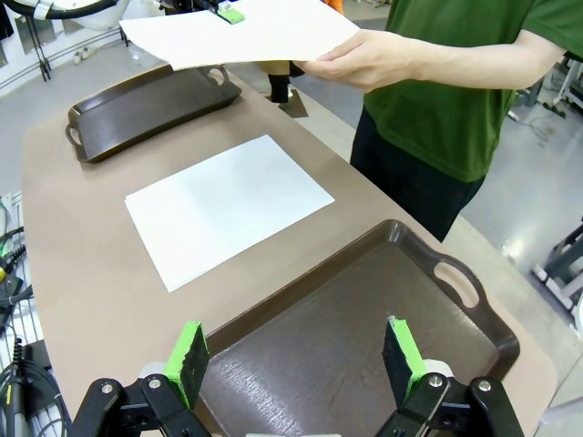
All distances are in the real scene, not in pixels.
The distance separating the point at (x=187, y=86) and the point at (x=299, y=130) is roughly 33.6 centimetres.
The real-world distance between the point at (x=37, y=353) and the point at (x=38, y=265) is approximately 19.8 centimetres.
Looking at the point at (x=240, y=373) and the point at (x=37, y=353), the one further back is the point at (x=37, y=353).
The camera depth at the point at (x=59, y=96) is 260.3 centimetres.
